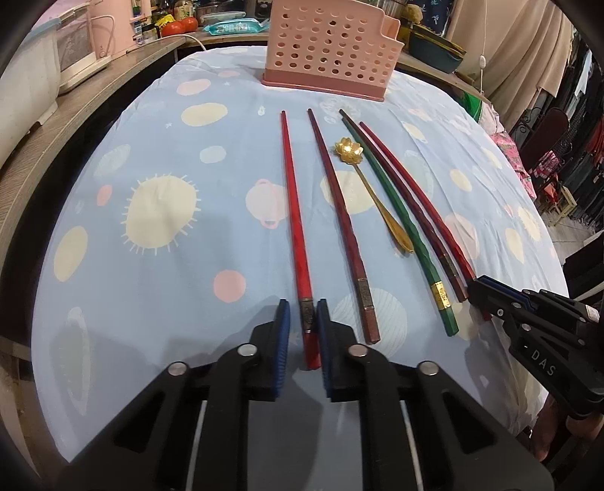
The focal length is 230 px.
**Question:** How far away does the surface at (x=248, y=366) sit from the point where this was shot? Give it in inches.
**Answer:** 2.8 inches

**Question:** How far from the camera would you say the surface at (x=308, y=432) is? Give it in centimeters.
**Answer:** 9.2 centimeters

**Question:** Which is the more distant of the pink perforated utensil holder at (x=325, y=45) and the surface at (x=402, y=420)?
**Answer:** the pink perforated utensil holder at (x=325, y=45)

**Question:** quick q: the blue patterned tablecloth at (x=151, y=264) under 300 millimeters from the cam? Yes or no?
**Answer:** yes

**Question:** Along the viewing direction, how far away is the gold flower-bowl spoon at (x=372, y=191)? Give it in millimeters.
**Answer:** 181 millimeters

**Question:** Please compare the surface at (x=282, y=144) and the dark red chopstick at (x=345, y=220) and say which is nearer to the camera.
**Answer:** the dark red chopstick at (x=345, y=220)

